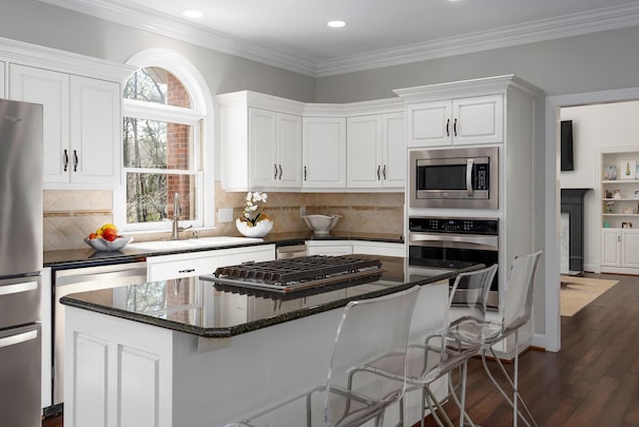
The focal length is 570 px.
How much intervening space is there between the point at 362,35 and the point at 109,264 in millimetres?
3092

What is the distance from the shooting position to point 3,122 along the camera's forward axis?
303 centimetres

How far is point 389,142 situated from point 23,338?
3591mm

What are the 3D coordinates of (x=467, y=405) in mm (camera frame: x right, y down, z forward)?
(948, 1228, 3638)

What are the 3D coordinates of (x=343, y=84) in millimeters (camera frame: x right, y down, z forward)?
(262, -1417, 6281)

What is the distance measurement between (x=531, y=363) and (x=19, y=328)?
12.1 feet

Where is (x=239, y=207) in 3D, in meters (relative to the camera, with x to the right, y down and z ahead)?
(-0.79, -0.06, 5.64)

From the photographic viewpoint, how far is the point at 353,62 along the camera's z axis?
20.1 feet

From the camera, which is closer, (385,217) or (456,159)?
(456,159)

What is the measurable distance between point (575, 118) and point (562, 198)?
1.42 meters

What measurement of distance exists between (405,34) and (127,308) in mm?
4083

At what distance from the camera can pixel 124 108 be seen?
4.64m

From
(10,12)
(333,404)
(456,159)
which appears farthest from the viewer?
(456,159)

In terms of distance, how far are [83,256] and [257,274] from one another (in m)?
1.80

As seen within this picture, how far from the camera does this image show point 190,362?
6.19 feet

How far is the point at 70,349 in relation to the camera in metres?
2.24

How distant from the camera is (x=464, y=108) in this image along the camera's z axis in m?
4.70

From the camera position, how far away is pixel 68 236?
4.16 metres

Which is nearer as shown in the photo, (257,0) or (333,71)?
(257,0)

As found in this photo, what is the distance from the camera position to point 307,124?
19.2ft

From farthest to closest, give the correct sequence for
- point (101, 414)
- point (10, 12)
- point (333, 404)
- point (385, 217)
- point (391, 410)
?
point (385, 217) → point (10, 12) → point (391, 410) → point (101, 414) → point (333, 404)

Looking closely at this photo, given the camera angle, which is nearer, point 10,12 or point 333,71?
point 10,12

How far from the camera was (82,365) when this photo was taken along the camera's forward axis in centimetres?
218
